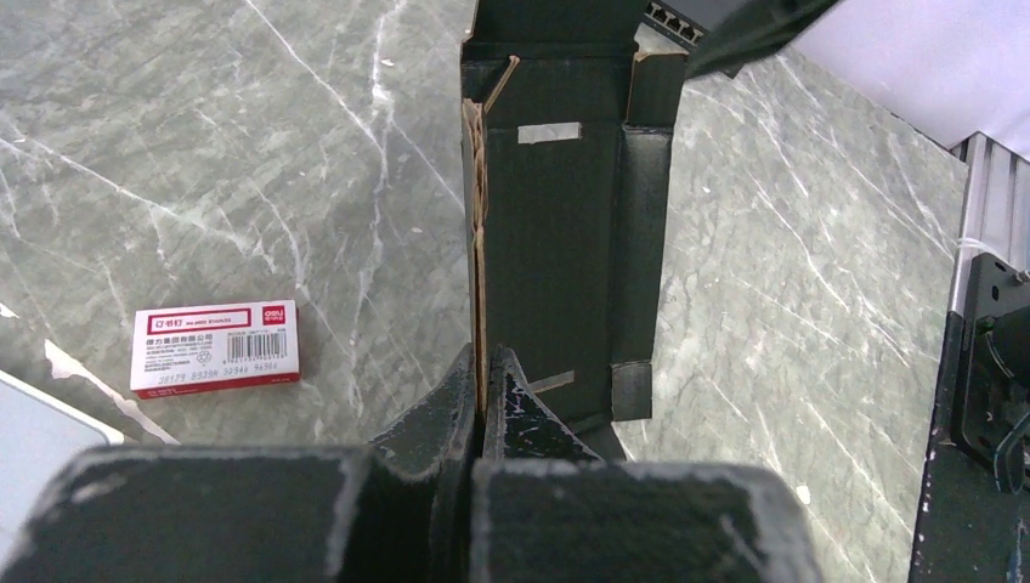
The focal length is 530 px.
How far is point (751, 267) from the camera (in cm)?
37.3
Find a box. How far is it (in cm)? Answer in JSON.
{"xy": [570, 97], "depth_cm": 20.8}
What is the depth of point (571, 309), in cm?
24.8
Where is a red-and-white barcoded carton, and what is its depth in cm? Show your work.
Pixel: (205, 346)
Edge pixels: (210, 306), (216, 389)
Span in the image = sqrt((216 - 210)^2 + (389 - 306)^2) = 83 px
Real span ≈ 3.9 cm
Distance from the camera = focal length * real span / span in the image = 530 * 3.9 / 83 = 24.9 cm
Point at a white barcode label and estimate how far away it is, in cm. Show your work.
Pixel: (252, 346)
Edge pixels: (228, 348), (286, 345)
Span in the image = sqrt((286 - 228)^2 + (348 - 345)^2) = 58 px
Real span ≈ 2.5 cm
Distance from the camera = focal length * real span / span in the image = 530 * 2.5 / 58 = 22.8 cm
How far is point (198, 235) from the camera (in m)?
0.28
